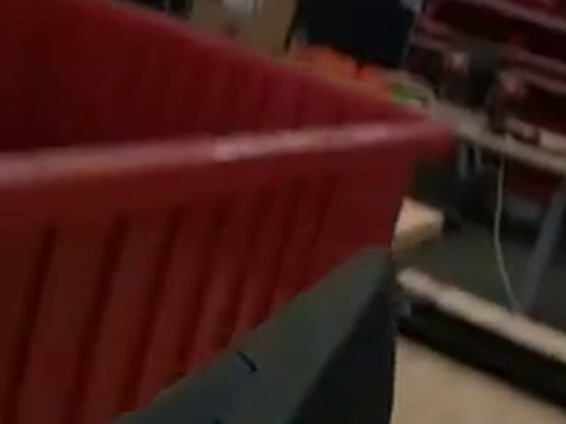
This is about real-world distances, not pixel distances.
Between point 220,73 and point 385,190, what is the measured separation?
0.626 ft

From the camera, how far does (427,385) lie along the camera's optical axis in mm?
729

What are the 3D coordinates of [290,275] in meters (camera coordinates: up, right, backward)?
(-0.034, 0.006, -0.456)

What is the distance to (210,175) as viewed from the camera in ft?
1.040

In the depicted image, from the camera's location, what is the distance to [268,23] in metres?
3.227

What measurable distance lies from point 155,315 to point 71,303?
5.3cm

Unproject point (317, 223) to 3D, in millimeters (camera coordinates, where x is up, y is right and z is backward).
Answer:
(-6, 21, -456)

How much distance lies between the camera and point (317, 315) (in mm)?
85

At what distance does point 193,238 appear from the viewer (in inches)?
14.25

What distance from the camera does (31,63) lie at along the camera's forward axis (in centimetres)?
73.4

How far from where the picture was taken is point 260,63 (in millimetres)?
627

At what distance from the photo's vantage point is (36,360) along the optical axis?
1.030 ft

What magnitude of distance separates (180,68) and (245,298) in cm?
29.5

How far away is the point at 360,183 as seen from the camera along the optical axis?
48.2 centimetres

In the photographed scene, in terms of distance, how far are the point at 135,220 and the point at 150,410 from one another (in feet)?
0.851

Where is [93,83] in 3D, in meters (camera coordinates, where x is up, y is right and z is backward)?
(0.106, -0.149, -0.705)
